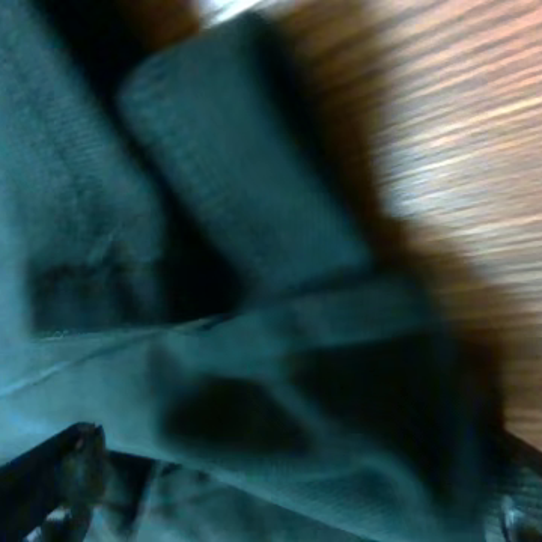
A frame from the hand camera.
The gap from the gripper tips to the fabric @ (95, 262) is around 2.2 inches.
